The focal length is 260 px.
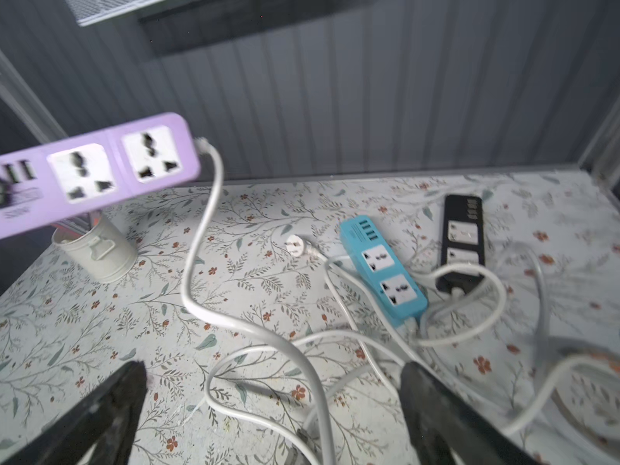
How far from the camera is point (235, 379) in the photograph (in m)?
0.34

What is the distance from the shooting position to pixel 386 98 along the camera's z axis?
1.597ft

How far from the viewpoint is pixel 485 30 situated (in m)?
0.41

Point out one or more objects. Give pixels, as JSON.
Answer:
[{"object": "cord", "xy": [217, 173]}]

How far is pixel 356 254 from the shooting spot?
0.40 meters

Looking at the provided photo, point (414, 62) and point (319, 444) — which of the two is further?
point (414, 62)

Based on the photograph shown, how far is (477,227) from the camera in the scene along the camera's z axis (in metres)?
0.41

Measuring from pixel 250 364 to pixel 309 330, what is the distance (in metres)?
0.09

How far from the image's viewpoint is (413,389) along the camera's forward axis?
10.2cm

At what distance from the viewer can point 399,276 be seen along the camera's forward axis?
37.0 centimetres

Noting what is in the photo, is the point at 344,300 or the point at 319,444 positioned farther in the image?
the point at 344,300

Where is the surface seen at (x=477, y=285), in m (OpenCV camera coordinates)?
(0.205, 0.060, 0.357)

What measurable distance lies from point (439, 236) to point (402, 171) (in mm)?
191

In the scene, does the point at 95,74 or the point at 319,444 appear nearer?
the point at 319,444

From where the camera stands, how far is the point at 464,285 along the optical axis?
1.186 feet

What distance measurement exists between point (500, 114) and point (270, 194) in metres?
0.43

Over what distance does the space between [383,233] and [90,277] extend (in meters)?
0.59

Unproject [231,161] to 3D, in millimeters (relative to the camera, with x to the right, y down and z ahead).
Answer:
(-199, -167, 634)
